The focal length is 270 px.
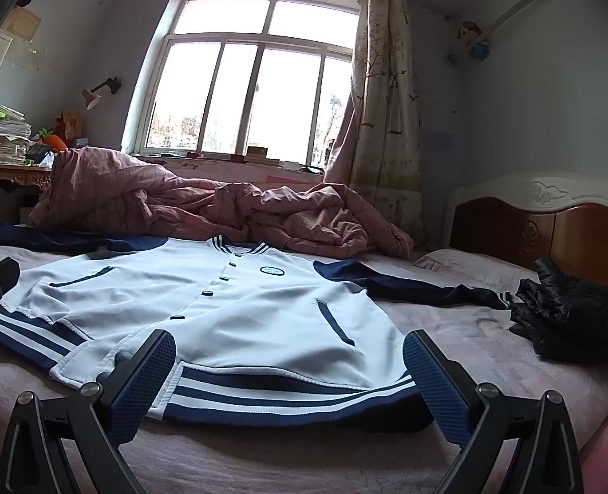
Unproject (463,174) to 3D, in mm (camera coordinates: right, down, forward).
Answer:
(1077, -491, 1571)

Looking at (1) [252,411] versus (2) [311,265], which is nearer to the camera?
(1) [252,411]

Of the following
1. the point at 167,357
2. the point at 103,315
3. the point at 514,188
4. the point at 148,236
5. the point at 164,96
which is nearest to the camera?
the point at 167,357

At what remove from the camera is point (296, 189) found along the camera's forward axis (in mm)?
1561

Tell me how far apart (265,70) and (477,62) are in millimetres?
1541

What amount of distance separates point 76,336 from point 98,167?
0.687 metres

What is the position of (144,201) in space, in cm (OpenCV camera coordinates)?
(-50.0, -14.6, 75.0)

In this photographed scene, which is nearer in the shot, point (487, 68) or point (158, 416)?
point (158, 416)

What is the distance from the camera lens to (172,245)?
2.274 feet

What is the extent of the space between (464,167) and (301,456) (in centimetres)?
190.1

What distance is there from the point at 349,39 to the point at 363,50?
17.48 inches

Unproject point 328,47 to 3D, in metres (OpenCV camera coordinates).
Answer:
(0.199, -1.447, 1.594)

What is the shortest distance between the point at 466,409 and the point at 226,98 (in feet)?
6.400

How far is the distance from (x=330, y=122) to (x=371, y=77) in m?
0.446

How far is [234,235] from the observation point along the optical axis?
915mm

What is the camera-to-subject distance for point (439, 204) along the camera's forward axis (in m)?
1.648

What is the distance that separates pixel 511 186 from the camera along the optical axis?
1088mm

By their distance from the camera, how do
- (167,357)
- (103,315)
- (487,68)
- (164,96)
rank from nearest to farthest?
(167,357), (103,315), (487,68), (164,96)

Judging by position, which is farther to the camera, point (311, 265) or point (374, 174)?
point (374, 174)

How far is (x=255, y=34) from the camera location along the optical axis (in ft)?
5.038

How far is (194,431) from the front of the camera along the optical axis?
5.57 inches

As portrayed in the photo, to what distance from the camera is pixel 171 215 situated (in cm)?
80.9

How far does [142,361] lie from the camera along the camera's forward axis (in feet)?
0.253
